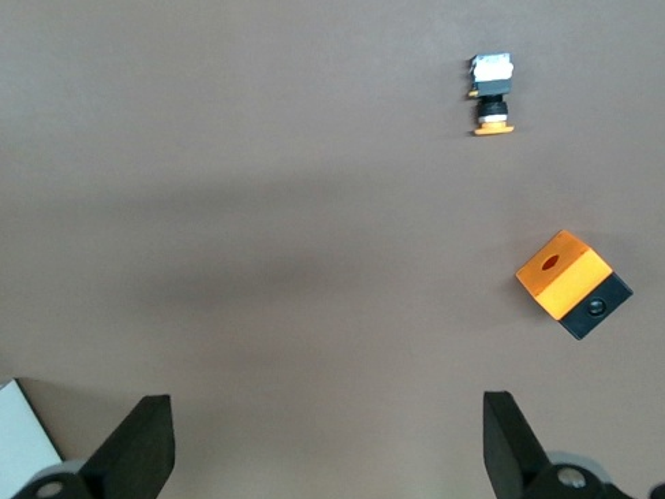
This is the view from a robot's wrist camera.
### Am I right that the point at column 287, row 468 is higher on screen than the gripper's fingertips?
no

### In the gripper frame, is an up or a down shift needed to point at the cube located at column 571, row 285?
down

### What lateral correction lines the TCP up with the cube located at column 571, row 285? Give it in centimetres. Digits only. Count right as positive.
21

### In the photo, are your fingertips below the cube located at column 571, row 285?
yes

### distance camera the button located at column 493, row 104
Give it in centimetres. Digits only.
51

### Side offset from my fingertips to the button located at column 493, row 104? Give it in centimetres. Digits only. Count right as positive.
14

